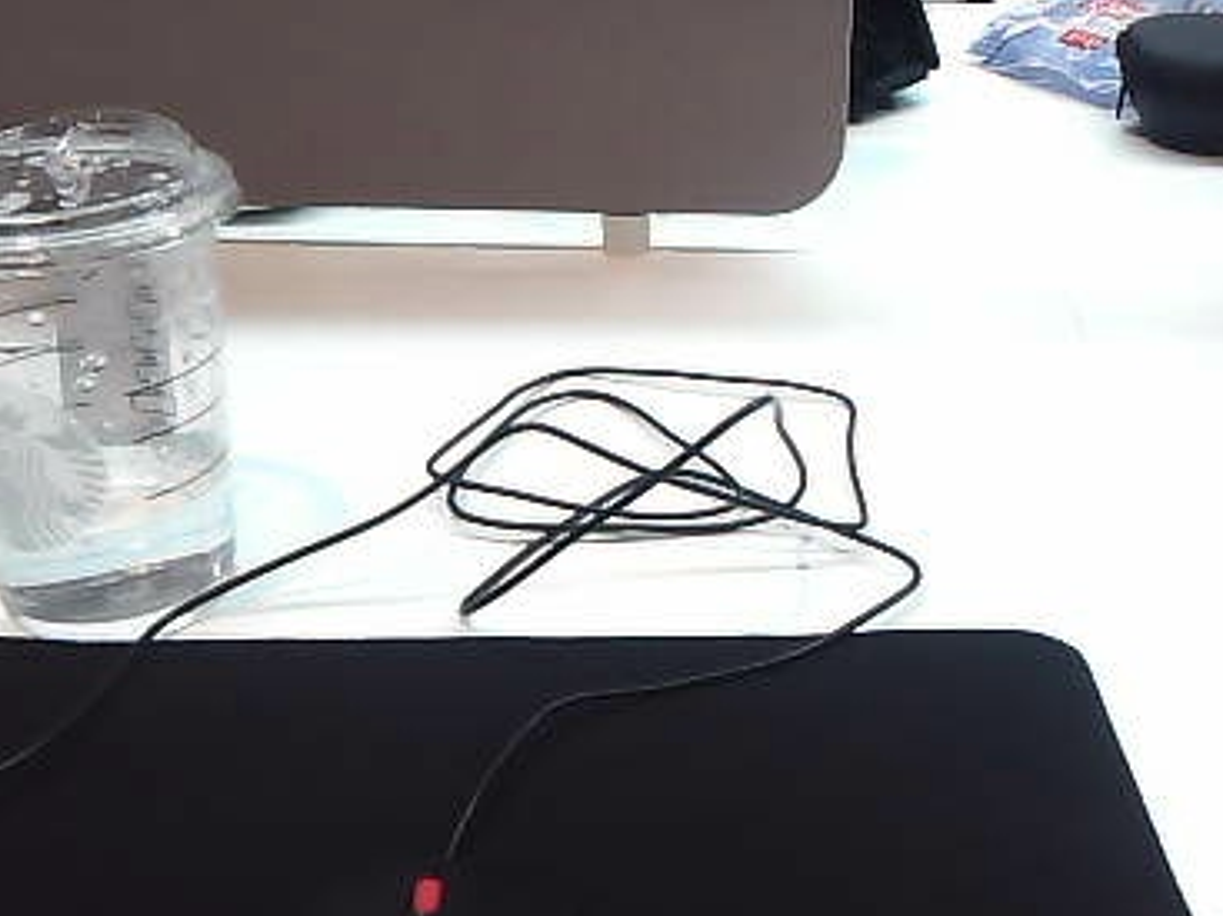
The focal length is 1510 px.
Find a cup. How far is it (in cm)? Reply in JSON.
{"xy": [38, 258], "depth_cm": 36.6}
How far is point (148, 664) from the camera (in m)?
0.407
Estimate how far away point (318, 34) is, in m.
0.664
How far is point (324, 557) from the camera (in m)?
0.469
